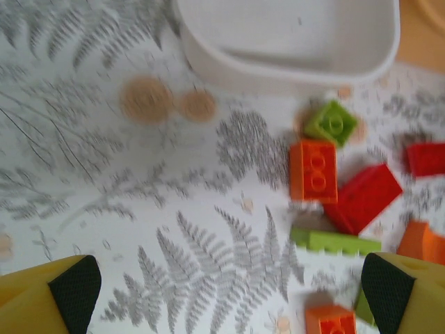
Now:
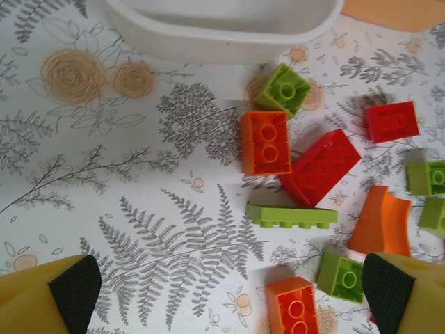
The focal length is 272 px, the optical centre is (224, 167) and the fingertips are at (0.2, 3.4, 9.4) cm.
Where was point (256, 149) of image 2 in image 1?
[306, 176]
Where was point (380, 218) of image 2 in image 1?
[421, 252]
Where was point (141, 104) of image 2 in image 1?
[202, 128]
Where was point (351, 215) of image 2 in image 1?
[390, 247]
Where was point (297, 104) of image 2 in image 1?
[344, 137]
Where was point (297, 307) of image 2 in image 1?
out of view
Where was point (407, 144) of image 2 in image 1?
out of view
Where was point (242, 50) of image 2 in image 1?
[298, 86]
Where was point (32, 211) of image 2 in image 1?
[99, 218]
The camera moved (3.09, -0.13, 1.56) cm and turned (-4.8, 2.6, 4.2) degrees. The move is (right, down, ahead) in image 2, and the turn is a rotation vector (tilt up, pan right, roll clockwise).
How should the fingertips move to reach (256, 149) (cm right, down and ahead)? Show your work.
Same point in image 1: (306, 176)
Lens distortion: small
Without the rotation = (306, 176) rotated by (4.8, -2.6, -4.2) degrees = (292, 148)
Disparity in x = 292 - 256 = 36 px
Pixels from centre = 292 - 224 = 68 px
Depth = (focal length * move right - pixels from centre * move ahead) / disparity = (272 * 3.09 - 68 * 1.56) / 36 = (840.48 - 106.08) / 36 = 734.4 / 36 = 20.4 cm
Right of the camera = (x - centre x) * depth / focal length = (256 - 224) * 20.4 / 272 = 2.4 cm
Down from the camera = (y - centre y) * depth / focal length = (149 - 167) * 20.4 / 272 = -1.3 cm
Offset = (right, down, depth) - fingertips = (2.4, -1.3, 20.4) - (0.2, 3.4, 9.4) = (2.2, -4.7, 11.0) cm
Between the fingers? no
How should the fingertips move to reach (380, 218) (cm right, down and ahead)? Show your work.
Same point in image 1: (421, 252)
Lens distortion: small
Without the rotation = (421, 252) rotated by (4.8, -2.6, -4.2) degrees = (404, 212)
Disparity in x = 404 - 380 = 24 px
Pixels from centre = 404 - 224 = 180 px
Depth = (focal length * move right - pixels from centre * move ahead) / disparity = (272 * 3.09 - 180 * 1.56) / 24 = (840.48 - 280.8) / 24 = 559.68 / 24 = 23.3 cm
Right of the camera = (x - centre x) * depth / focal length = (380 - 224) * 23.3 / 272 = 13.4 cm
Down from the camera = (y - centre y) * depth / focal length = (218 - 167) * 23.3 / 272 = 4.4 cm
Offset = (right, down, depth) - fingertips = (13.4, 4.4, 23.3) - (0.2, 3.4, 9.4) = (13.2, 1.0, 13.9) cm
Between the fingers? no
